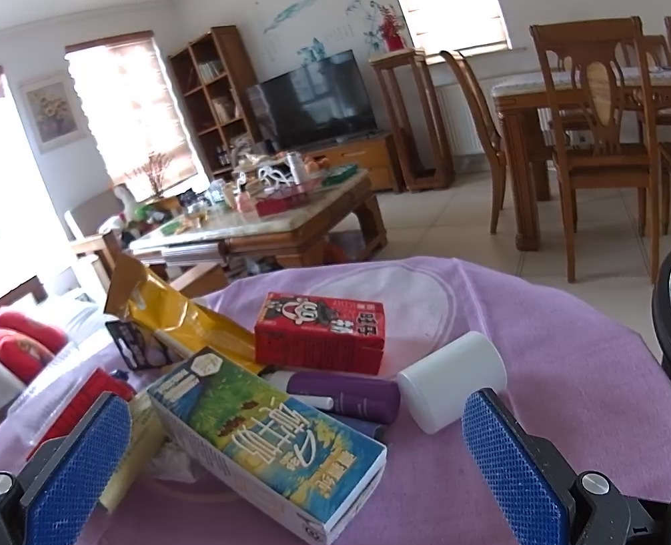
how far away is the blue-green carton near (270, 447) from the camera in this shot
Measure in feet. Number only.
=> 0.6
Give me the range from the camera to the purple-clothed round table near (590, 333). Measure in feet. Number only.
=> 0.8
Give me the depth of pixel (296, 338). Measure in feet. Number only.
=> 0.9
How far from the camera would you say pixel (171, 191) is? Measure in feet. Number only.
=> 12.5
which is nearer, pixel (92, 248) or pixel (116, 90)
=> pixel (92, 248)
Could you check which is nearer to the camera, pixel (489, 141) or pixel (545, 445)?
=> pixel (545, 445)
